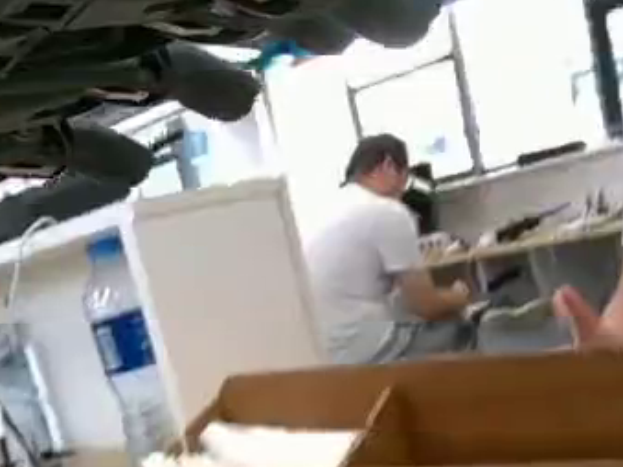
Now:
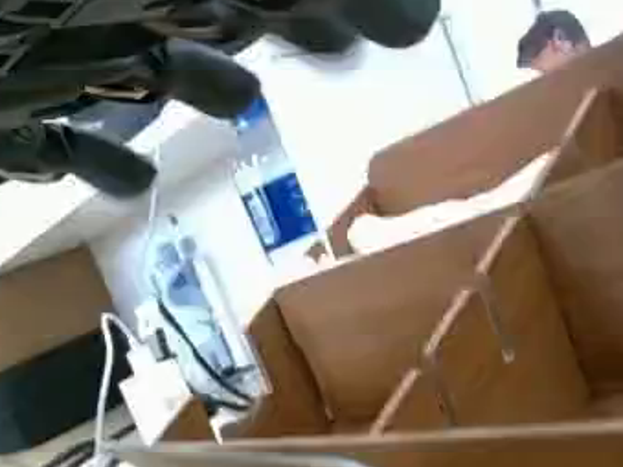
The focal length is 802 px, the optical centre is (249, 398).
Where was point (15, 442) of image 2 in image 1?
out of view
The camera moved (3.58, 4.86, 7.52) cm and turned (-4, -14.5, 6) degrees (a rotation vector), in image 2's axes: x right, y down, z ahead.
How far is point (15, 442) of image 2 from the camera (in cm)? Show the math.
Same point in image 1: out of view, so can't triangulate
Depth ≈ 115.7 cm
